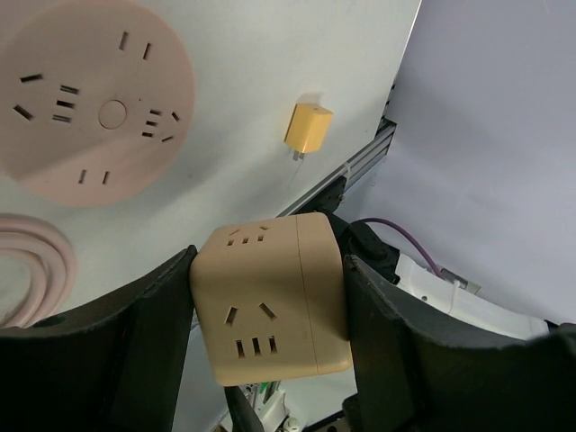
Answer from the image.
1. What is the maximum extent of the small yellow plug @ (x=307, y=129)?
6.2 cm
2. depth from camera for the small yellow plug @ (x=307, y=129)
34.8 cm
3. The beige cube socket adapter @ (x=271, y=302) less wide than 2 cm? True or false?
False
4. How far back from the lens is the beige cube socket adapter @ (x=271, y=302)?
12.8 cm
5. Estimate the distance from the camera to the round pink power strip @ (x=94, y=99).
15.4 cm
